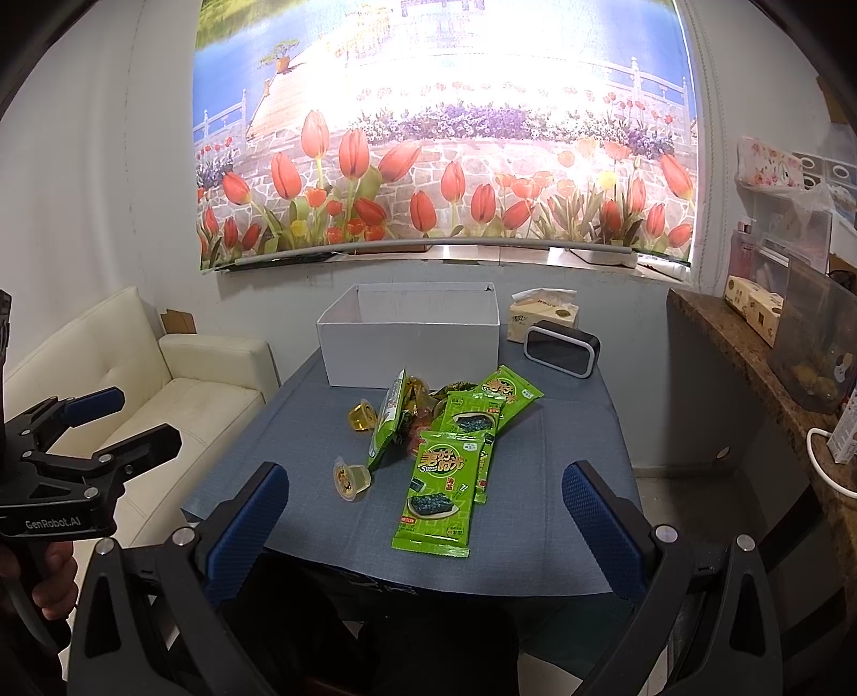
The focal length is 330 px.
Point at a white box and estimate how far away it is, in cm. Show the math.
Pixel: (435, 330)
Opposite edges: (318, 335), (498, 335)
Apparent span = 498 - 318 = 180 px
Actual span ≈ 28.5 cm
Depth = focal length × actual span / apparent span = 330 × 28.5 / 180 = 52.2 cm
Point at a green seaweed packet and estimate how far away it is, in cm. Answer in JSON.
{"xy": [507, 385], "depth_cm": 45.6}
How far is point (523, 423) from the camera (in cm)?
46.1
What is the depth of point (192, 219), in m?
0.874
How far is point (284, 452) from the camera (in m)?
0.432
